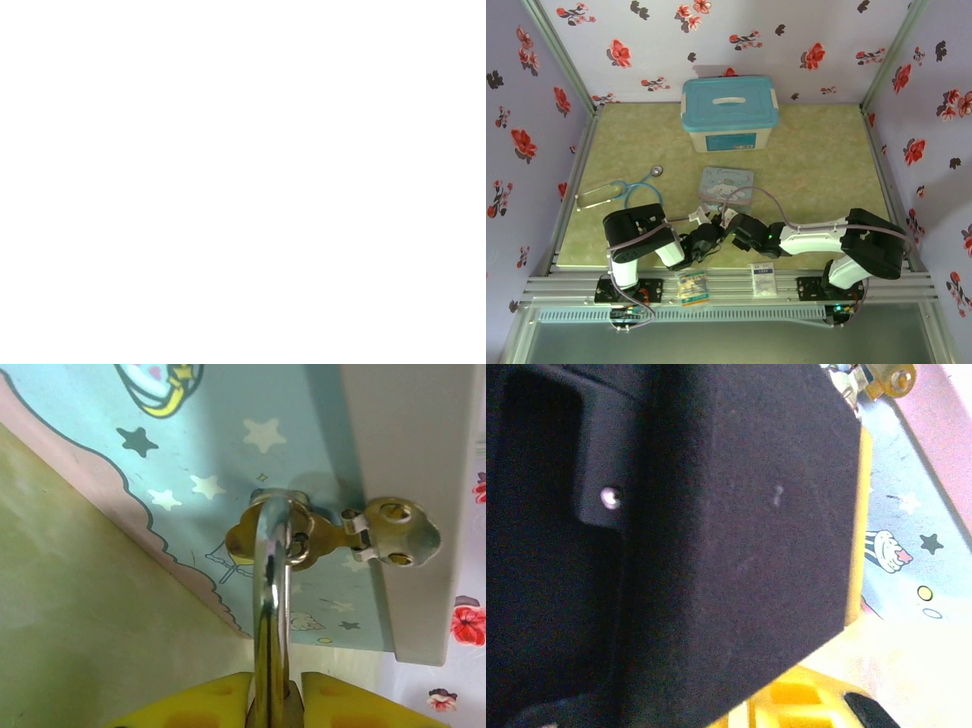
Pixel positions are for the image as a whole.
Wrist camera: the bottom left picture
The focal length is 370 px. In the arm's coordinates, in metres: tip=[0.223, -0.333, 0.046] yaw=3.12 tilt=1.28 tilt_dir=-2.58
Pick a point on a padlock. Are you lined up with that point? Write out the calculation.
Padlock: pixel (270, 610)
Spot straight below the gripper: (168, 656)
Gap right in the image ≈ -0.027 m (measured parallel to the ground, though from here the point appears right of the landing spot)
Gap up in the image ≈ 0.018 m
Image right, in the arm's axes = (cos(yaw), sin(yaw)) = (cos(3.12), sin(3.12)) = (-1.000, 0.022)
Image up, in the arm's axes = (-sin(yaw), cos(yaw)) = (-0.022, -1.000)
Move = gap right * image right + gap up * image up = -0.027 * (-1.000, 0.022) + 0.018 * (-0.022, -1.000) = (0.027, -0.019) m
Goal = tip + move = (0.223, -0.333) + (0.027, -0.019) = (0.250, -0.352) m
Distance to move = sqrt(0.027^2 + (-0.019)^2) = 0.033 m
Lined up (within 0.02 m)? 0.033 >= 0.02, so no
